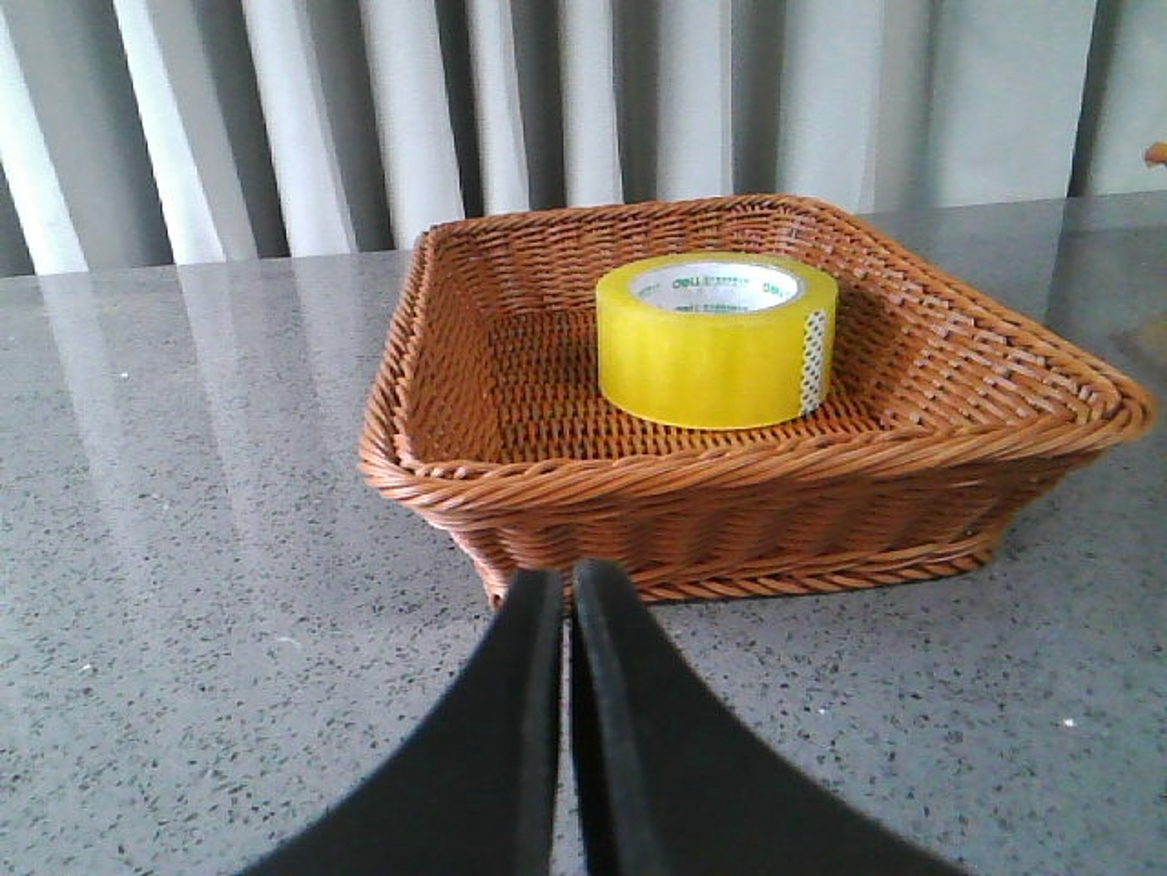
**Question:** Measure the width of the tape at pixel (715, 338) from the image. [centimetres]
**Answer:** ~10.7 centimetres.

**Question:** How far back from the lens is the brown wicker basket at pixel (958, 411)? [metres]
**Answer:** ~0.352 metres.

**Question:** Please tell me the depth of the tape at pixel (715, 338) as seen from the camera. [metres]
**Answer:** ~0.377 metres.

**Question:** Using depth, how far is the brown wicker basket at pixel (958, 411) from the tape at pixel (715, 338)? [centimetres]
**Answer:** ~9.9 centimetres.

